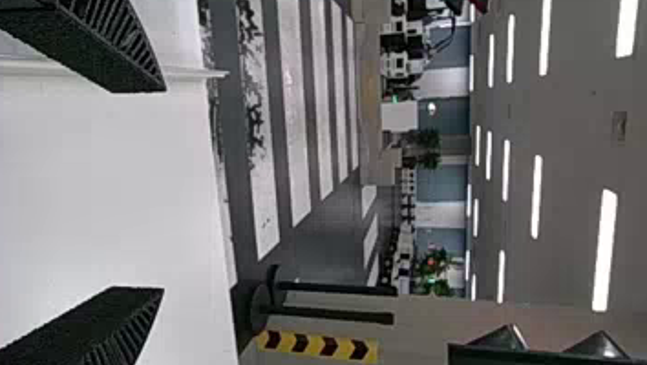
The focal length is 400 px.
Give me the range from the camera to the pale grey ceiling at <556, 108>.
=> 521.8 cm
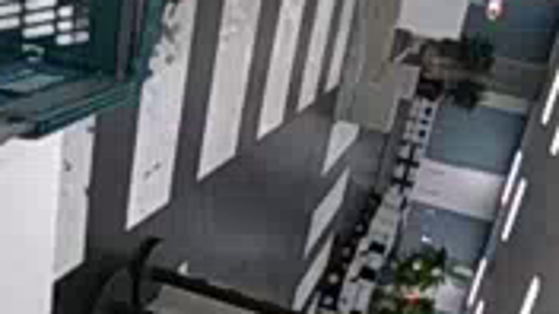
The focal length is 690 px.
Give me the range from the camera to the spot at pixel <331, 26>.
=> 554.1 cm
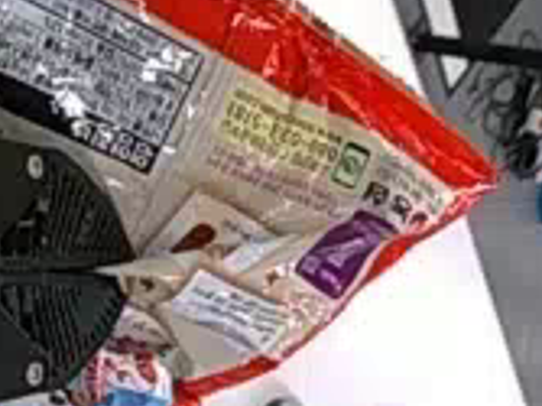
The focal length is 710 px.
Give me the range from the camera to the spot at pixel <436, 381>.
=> 90.9 cm
